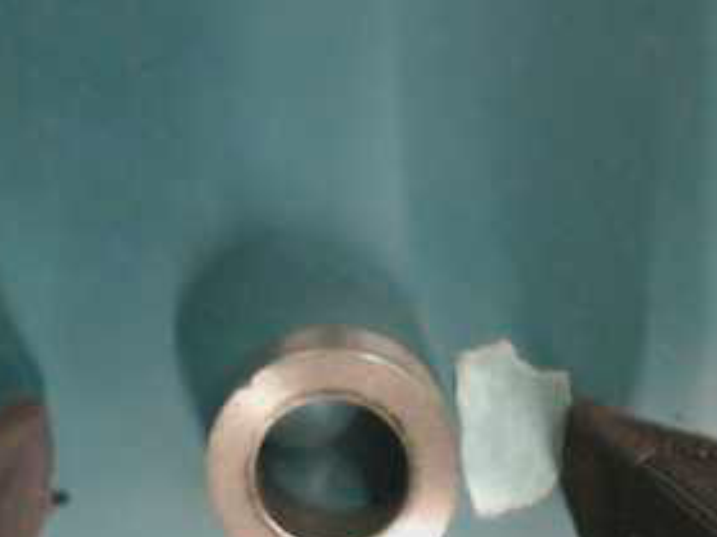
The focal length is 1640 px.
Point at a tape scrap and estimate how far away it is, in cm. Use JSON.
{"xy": [510, 427], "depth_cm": 16.5}
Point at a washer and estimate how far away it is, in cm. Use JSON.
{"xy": [332, 461], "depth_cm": 16.7}
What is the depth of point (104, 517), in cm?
16.7
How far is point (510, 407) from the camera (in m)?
0.164
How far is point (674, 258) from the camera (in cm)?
16.0
